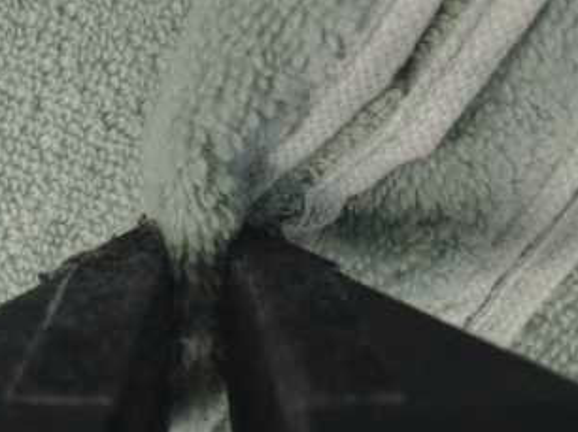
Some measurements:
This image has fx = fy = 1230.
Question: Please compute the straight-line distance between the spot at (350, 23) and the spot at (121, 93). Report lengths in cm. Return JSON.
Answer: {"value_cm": 4}

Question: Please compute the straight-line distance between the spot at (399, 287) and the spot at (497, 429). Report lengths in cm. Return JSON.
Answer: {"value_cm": 8}

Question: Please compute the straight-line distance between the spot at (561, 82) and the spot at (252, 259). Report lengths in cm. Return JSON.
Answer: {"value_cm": 5}

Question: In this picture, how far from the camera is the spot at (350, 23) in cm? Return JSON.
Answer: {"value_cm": 15}

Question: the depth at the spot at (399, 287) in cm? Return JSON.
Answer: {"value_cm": 17}

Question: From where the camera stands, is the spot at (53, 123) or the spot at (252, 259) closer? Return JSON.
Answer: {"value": "spot at (252, 259)"}

